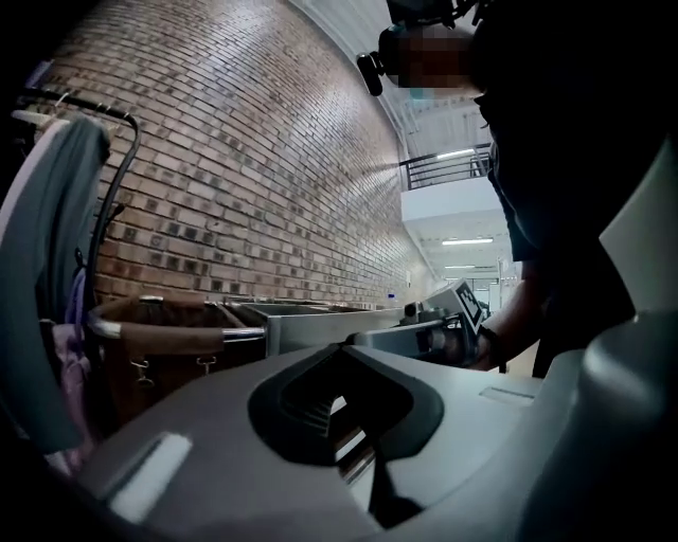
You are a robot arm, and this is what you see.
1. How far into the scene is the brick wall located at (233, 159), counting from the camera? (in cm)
Around 57.8 cm
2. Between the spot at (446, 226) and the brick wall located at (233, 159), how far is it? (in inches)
Around 129.2 in
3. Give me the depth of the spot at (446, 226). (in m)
Around 2.636 m
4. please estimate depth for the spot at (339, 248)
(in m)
Around 1.208 m
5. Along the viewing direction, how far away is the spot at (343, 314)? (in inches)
Around 16.6 in
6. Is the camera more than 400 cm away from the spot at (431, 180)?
No
